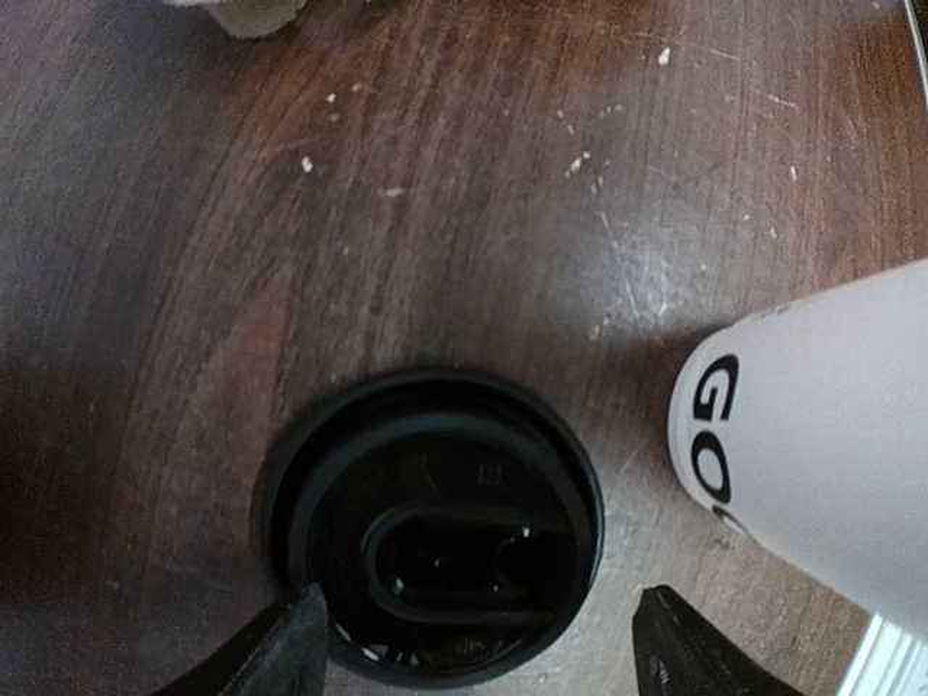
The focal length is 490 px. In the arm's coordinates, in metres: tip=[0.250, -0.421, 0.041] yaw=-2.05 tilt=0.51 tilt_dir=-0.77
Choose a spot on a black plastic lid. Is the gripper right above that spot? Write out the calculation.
Black plastic lid: pixel (435, 522)
Spot straight below the gripper: (473, 592)
Gap right in the image ≈ -0.008 m
Gap up in the image ≈ 0.018 m
Image right, in the arm's axes = (cos(yaw), sin(yaw)) = (cos(-2.05), sin(-2.05)) = (-0.461, -0.887)
Image up, in the arm's axes = (-sin(yaw), cos(yaw)) = (0.887, -0.461)
Move = gap right × image right + gap up × image up = -0.008 × (-0.461, -0.887) + 0.018 × (0.887, -0.461) = (0.020, -0.001) m
Target = tip + move = (0.250, -0.421) + (0.020, -0.001) = (0.270, -0.422) m
Length of the move = √(0.020² + (-0.001)²) = 0.02002 m
Lined up (within 0.02 m)? 0.02002 ≥ 0.02, so no
